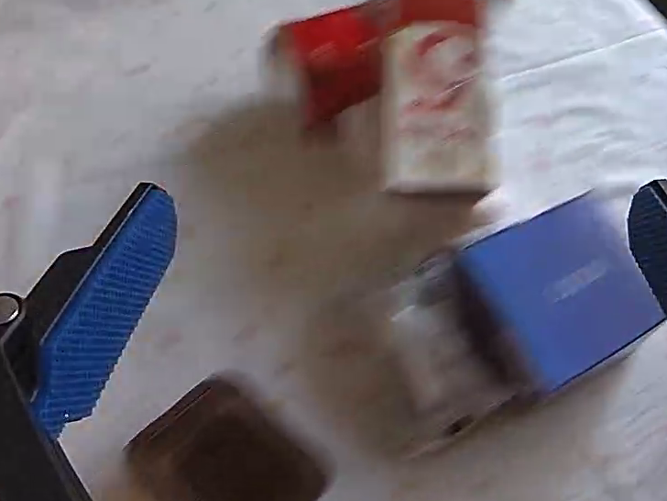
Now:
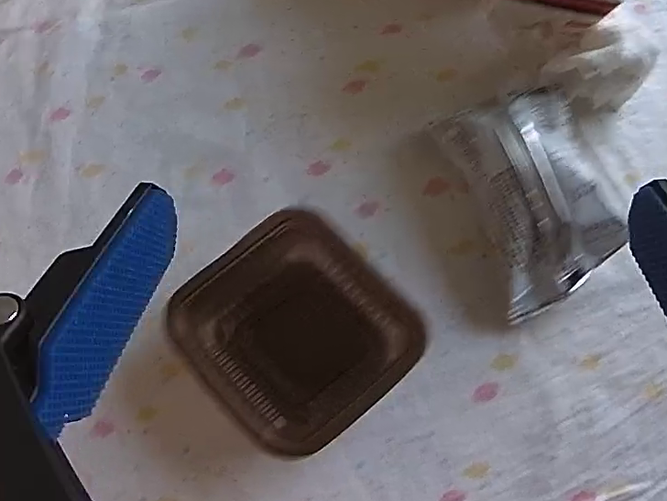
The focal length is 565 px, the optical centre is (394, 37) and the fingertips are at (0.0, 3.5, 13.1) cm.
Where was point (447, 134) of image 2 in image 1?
[355, 301]
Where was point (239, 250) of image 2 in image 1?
[181, 407]
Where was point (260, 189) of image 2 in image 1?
[197, 352]
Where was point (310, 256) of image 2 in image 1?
[236, 410]
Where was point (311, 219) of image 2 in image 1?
[237, 381]
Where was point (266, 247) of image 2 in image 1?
[200, 404]
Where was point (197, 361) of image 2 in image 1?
[156, 485]
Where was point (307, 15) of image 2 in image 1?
[232, 196]
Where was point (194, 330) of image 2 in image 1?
[153, 462]
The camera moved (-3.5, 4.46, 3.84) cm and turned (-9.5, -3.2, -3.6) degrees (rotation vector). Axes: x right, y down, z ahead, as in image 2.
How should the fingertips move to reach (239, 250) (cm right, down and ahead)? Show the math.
Same point in image 1: (181, 407)
Lens distortion: too large to triangulate
Depth ≈ 17.5 cm
Right of the camera ≈ -5.2 cm
Down from the camera ≈ 7.2 cm
Offset = (right, down, depth) - fingertips = (-5.2, 7.2, 17.5) - (0.0, 3.5, 13.1) = (-5.2, 3.7, 4.4) cm
Between the fingers? no
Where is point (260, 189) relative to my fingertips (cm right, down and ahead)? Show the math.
Same point in image 1: (197, 352)
Lens distortion: too large to triangulate
Depth ≈ 21.9 cm
Right of the camera ≈ -5.5 cm
Down from the camera ≈ 6.2 cm
Offset = (right, down, depth) - fingertips = (-5.5, 6.2, 21.9) - (0.0, 3.5, 13.1) = (-5.5, 2.7, 8.8) cm
Between the fingers? no
